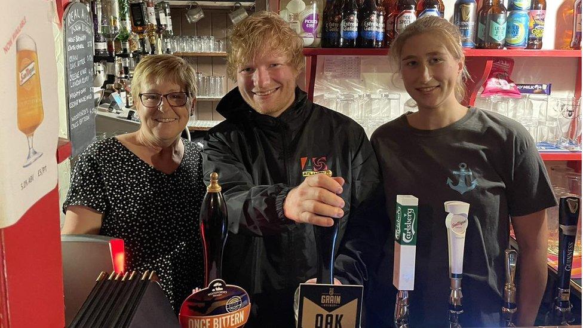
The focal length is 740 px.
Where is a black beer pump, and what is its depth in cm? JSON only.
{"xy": [565, 258], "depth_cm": 165.4}
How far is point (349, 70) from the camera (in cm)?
253.5
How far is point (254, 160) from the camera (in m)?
1.95
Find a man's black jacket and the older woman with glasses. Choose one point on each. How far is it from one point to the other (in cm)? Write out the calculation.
Man's black jacket: at (266, 189), depth ≈ 184.9 cm
Older woman with glasses: at (147, 181), depth ≈ 195.7 cm
Gap in the image plane ≈ 31.9 cm
Depth gap = 195.7 - 184.9 = 10.8 cm
Total distance = √(gap in the image plane² + depth gap²) = √(31.9² + 10.8²) = 33.7 cm
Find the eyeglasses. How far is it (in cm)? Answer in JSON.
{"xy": [169, 97], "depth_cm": 194.2}
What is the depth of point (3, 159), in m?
1.09
